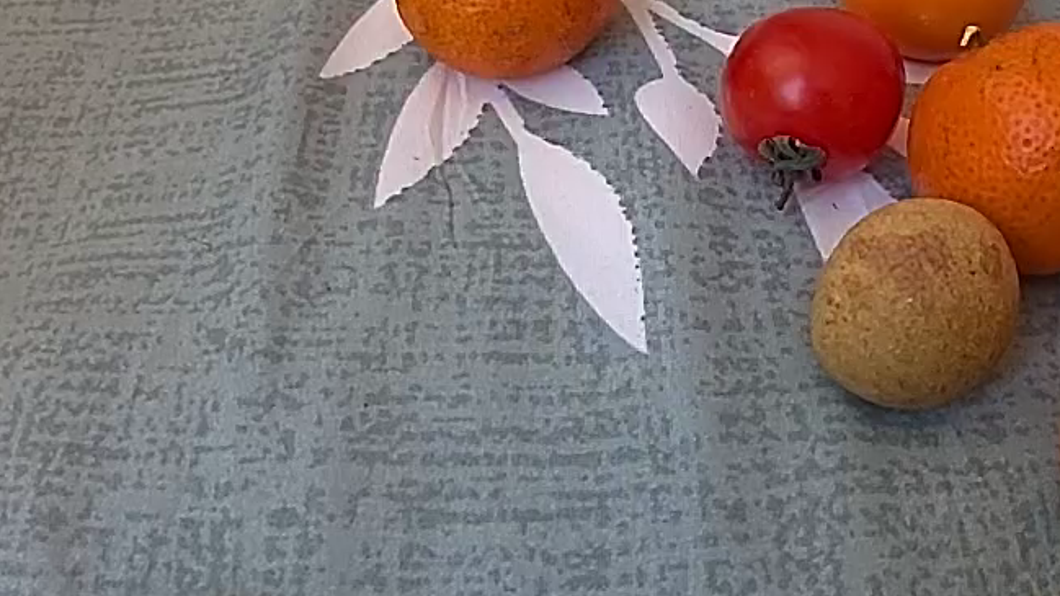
How wide does the red tomato at x=815, y=77 measure? A rough figure will do. Answer: about 3 cm
